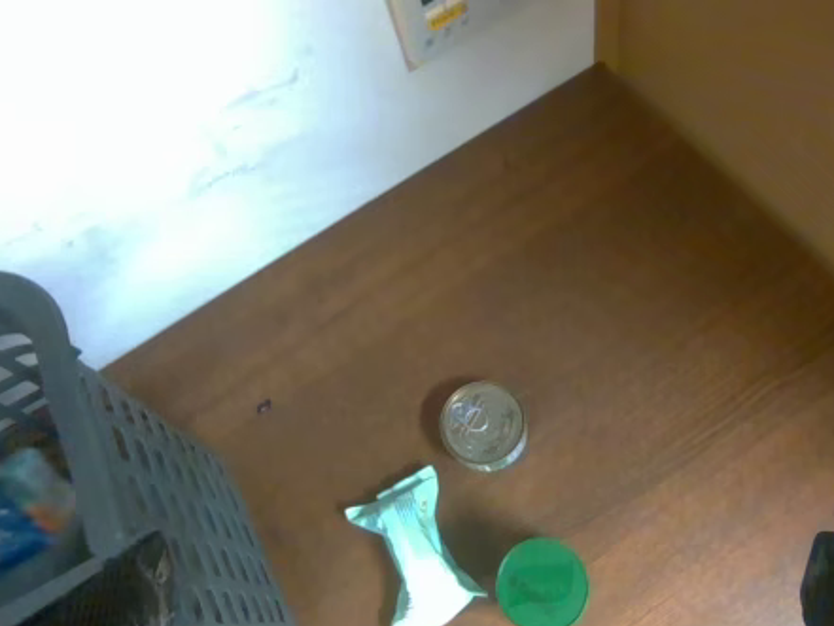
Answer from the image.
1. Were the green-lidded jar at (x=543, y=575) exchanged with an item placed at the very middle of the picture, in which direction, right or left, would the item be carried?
right
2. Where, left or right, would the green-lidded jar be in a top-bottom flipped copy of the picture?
right
